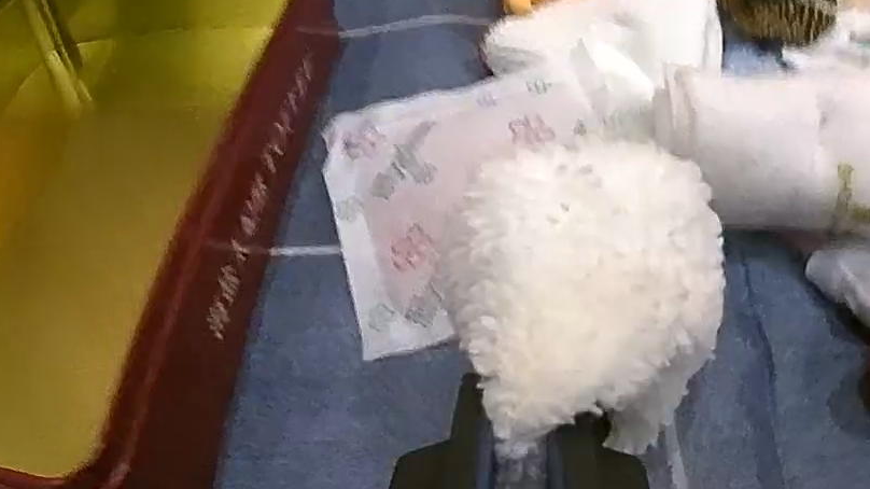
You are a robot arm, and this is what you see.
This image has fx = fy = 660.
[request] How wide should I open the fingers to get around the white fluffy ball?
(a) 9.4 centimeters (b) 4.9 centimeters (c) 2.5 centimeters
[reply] (b) 4.9 centimeters
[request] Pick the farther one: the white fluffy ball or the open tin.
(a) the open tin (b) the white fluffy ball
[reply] (a) the open tin
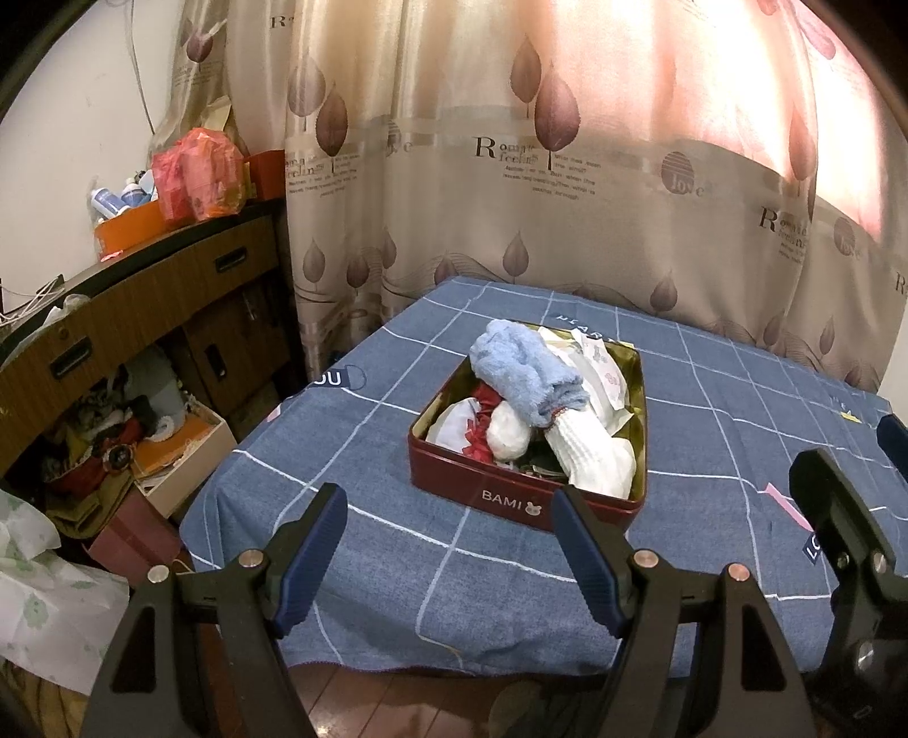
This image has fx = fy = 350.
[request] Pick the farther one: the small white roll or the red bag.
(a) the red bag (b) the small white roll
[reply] (a) the red bag
